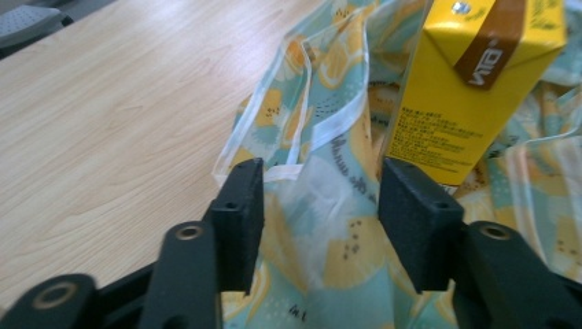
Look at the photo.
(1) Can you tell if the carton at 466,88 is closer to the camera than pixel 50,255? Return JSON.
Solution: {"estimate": true}
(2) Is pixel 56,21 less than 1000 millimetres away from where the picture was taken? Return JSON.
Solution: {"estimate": false}
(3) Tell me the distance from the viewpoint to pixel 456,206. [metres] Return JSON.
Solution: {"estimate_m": 0.071}
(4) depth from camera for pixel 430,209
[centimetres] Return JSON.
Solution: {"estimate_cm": 7.1}
